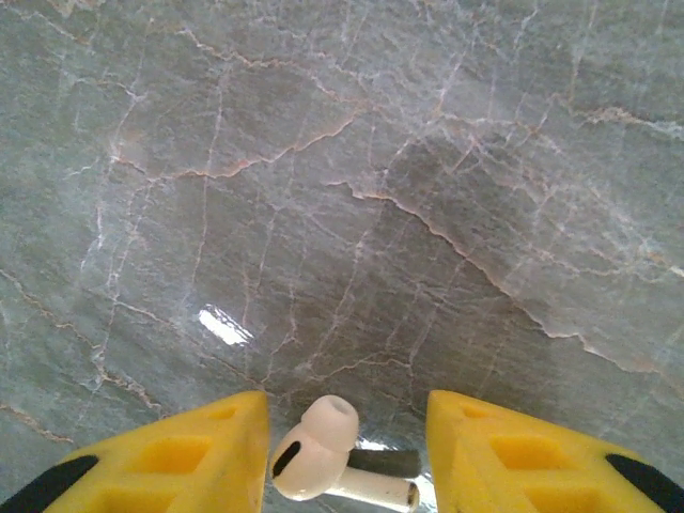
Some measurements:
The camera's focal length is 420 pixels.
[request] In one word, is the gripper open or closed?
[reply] Open
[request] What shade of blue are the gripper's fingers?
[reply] They're yellow, not blue
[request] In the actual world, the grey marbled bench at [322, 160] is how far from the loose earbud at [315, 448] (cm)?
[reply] 6.2 centimeters.
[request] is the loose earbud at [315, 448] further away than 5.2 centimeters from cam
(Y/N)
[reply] Y.
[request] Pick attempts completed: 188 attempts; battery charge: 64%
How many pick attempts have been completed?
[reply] 188 attempts
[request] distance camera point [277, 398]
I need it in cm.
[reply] 10.1 centimeters.
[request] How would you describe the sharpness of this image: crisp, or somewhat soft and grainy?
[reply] Somewhat soft and grainy
